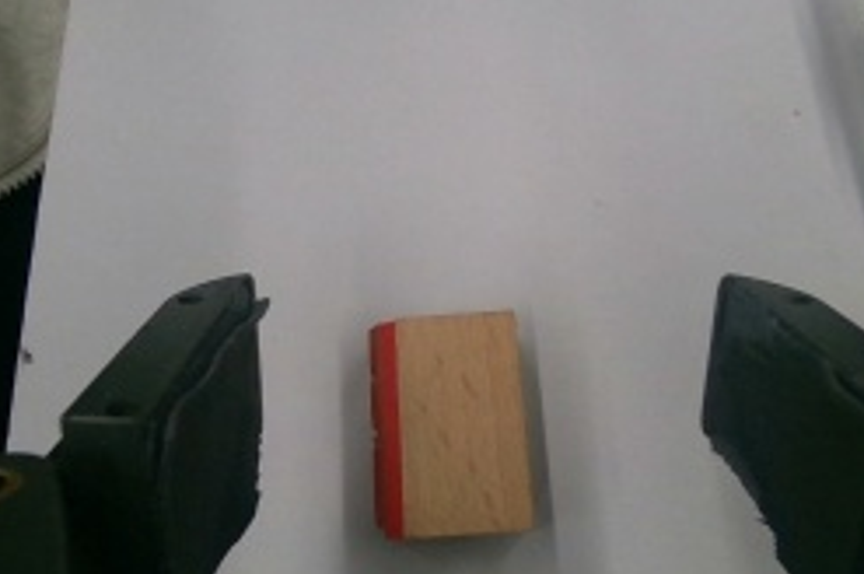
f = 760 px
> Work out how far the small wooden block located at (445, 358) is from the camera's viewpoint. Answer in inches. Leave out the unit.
4.9
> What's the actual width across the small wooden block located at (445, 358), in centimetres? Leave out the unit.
2.4
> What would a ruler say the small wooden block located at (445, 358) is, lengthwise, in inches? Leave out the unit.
1.4
